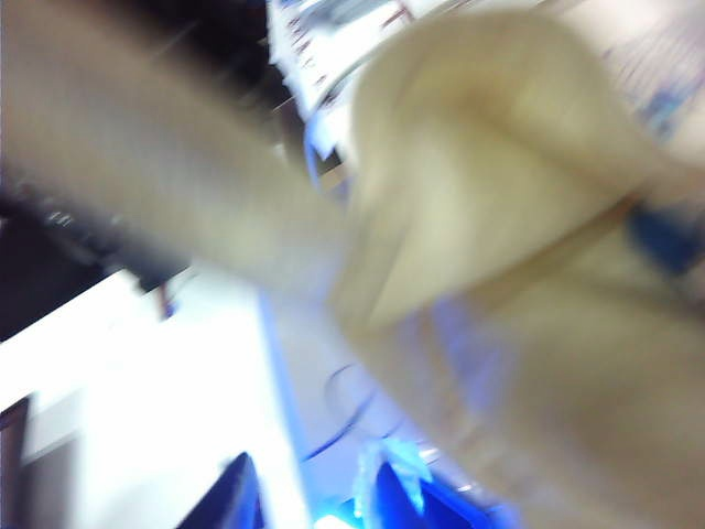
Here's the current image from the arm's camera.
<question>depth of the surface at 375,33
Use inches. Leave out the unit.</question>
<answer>21.5</answer>
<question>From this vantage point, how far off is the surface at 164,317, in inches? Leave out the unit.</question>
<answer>20.2</answer>
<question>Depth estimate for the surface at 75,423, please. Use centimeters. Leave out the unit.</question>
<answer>49.1</answer>
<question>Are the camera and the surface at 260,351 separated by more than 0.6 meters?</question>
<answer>Nope</answer>
